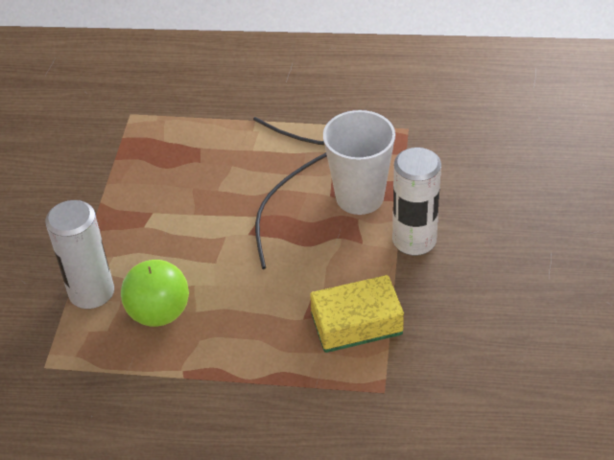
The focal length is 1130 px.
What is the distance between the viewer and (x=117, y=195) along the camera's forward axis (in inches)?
56.50

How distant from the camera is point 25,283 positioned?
52.86 inches

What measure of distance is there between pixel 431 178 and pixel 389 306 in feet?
0.49

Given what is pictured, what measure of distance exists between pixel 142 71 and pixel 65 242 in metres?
0.45

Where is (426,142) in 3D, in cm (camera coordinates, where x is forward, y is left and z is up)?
(147.7, -15.7, 11.5)

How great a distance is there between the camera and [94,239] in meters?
1.24

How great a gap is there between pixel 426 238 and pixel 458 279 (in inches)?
2.40

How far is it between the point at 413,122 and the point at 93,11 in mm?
1431

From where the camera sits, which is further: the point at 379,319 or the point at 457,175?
the point at 457,175

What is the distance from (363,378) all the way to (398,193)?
214 millimetres

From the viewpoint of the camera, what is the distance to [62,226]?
1217mm

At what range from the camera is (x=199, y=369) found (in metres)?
1.25

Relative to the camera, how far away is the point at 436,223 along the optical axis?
52.10 inches

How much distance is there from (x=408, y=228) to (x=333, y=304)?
0.443ft

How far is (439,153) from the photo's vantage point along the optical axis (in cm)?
146.1

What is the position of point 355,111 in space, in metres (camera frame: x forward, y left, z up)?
(1.362, -0.059, 0.143)

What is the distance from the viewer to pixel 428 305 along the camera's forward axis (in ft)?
4.24

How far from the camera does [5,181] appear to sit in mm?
1461

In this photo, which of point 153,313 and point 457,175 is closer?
point 153,313

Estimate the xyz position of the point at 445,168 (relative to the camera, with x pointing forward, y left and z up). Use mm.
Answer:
(1443, -178, 79)
